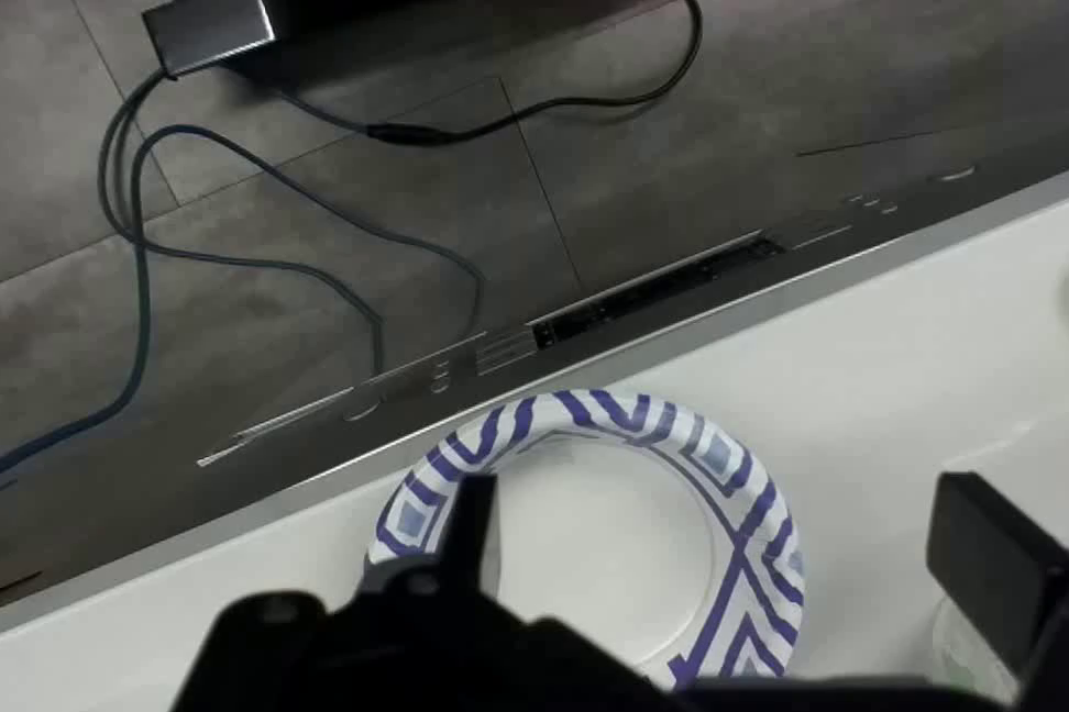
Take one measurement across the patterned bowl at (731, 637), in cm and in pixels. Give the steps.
True span ≈ 13.7 cm
Opposite edges: (438, 446), (803, 603)
Span in the image = √((803 - 438)² + (603 - 446)²) = 397 px
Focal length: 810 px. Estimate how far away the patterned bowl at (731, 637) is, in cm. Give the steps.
Depth = focal length · true span / span in the image = 810 · 13.7 / 397 = 28.0 cm
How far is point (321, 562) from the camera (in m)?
0.30
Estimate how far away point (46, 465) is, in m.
1.13
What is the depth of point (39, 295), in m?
1.07
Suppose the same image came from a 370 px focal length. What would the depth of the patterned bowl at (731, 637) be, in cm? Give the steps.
Depth = focal length · true span / span in the image = 370 · 13.7 / 397 = 12.8 cm
